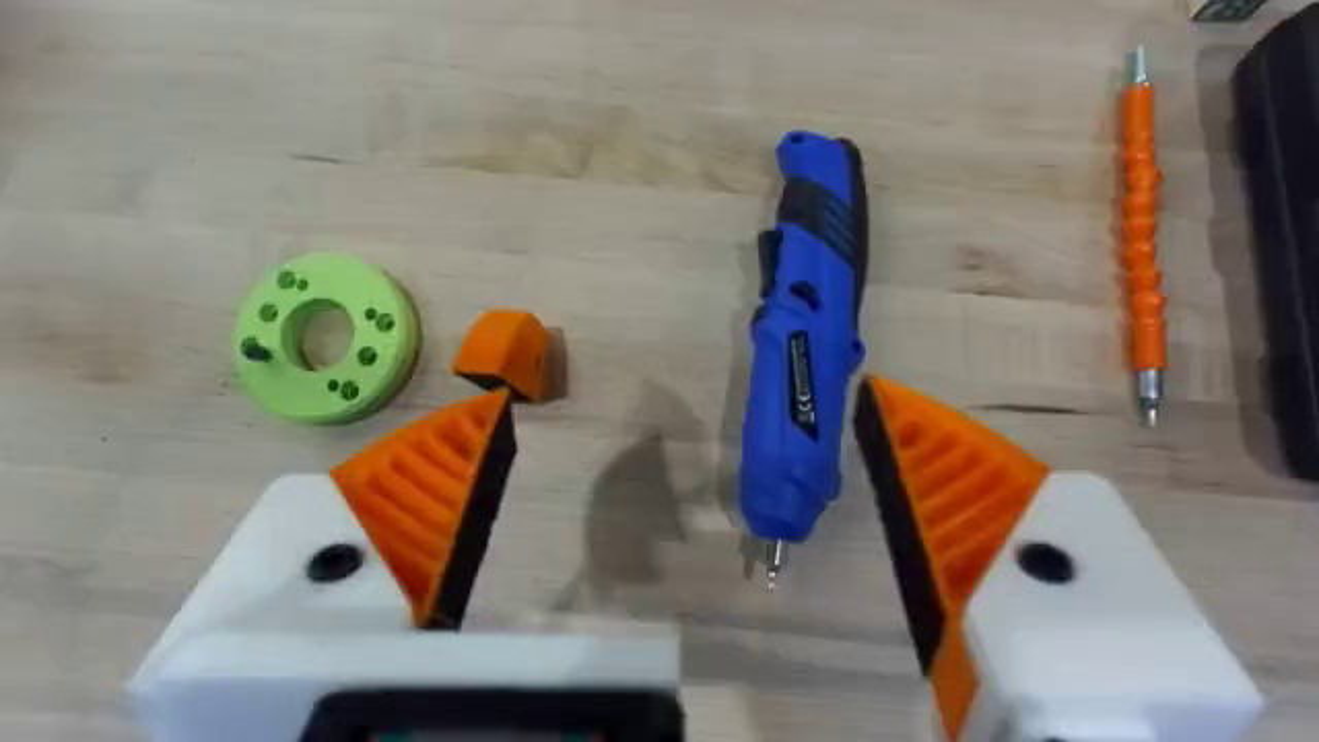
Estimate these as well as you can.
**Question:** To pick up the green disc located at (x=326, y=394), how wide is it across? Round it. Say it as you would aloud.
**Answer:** nine centimetres

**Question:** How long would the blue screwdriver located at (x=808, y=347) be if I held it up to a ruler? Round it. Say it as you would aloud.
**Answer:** twenty centimetres

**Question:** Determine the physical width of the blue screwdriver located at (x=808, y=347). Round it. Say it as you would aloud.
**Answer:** five centimetres

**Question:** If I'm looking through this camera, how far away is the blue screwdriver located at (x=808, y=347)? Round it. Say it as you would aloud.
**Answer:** thirty-five centimetres

